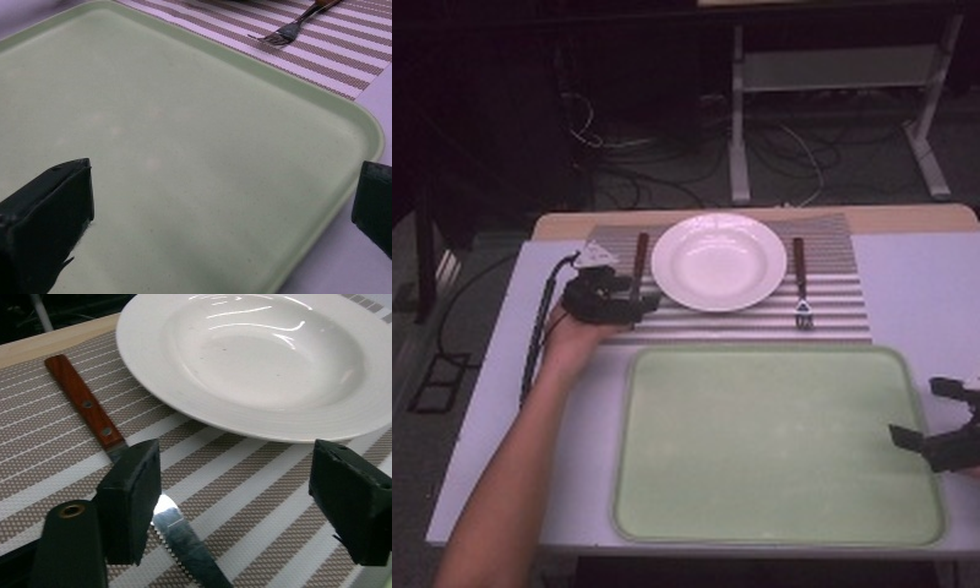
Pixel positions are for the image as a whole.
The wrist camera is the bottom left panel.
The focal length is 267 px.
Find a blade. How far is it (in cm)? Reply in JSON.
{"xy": [190, 547], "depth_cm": 12.7}
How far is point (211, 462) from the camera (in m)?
0.160
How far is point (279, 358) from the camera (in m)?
0.219
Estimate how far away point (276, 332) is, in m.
0.238
